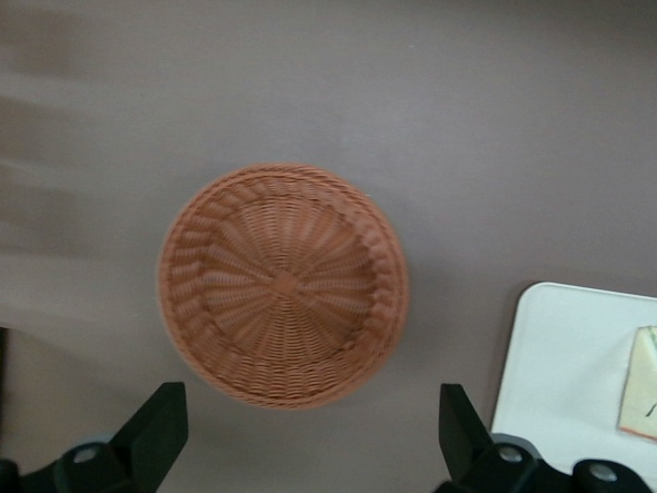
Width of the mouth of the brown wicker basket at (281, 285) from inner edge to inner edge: 26.5 cm
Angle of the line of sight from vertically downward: 9 deg
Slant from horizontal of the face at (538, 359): 0 deg
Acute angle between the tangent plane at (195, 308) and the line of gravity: 38 deg
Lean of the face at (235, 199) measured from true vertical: 32 deg
